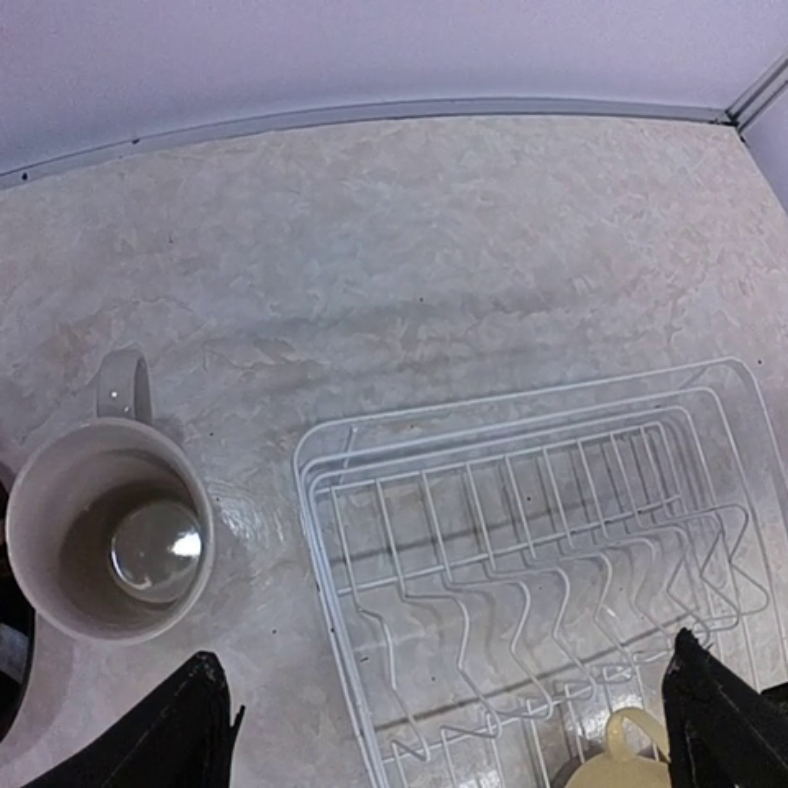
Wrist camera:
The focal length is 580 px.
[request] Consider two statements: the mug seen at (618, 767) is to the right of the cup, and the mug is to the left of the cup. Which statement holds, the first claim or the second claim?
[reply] the first claim
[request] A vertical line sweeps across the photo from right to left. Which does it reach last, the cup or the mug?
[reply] the cup
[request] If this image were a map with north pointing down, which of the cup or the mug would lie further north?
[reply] the mug
